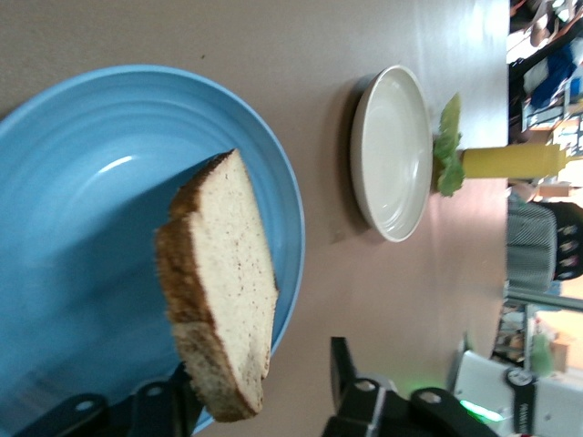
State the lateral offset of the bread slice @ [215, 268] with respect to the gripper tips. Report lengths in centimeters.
Left 1.5 cm.
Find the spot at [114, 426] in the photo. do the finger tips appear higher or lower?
Higher.
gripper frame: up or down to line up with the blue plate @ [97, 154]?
Up.
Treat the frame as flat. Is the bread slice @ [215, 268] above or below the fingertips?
Above.
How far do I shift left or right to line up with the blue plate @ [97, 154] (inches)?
Left 3.4 in.
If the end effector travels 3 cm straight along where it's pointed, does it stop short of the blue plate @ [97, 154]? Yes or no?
No.
